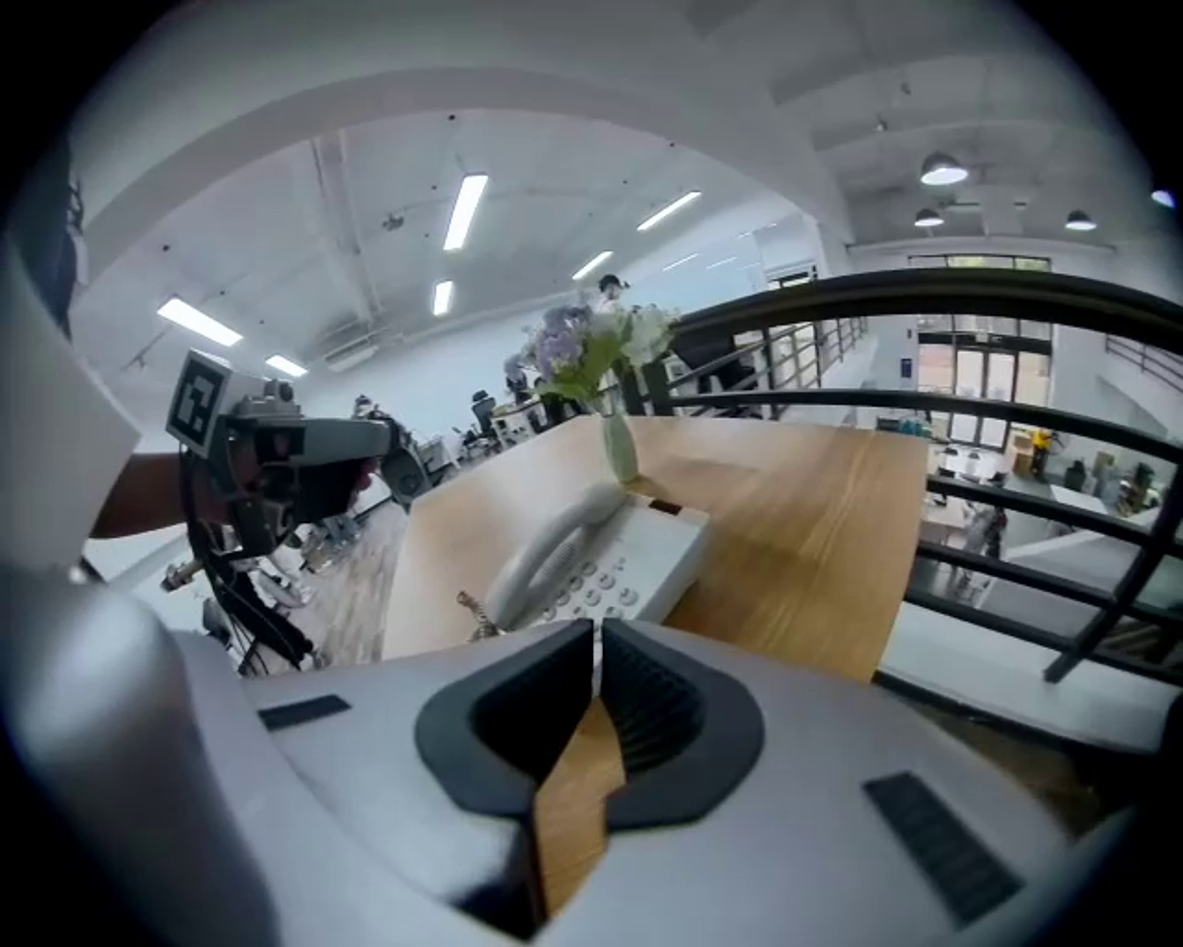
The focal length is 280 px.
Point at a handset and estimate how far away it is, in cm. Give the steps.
Location: (601, 502)
Opposite edges: (489, 617), (609, 483)
Apparent span = √((609 − 489)² + (617 − 483)²) = 180 px
Physical span ≈ 19.4 cm
Distance = focal length × physical span ÷ apparent span = 280 × 19.4 ÷ 180 = 30.2 cm
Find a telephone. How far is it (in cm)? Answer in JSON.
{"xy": [618, 553], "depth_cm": 25.9}
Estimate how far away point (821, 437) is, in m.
0.407
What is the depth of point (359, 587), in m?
2.095
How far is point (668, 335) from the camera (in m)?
0.373
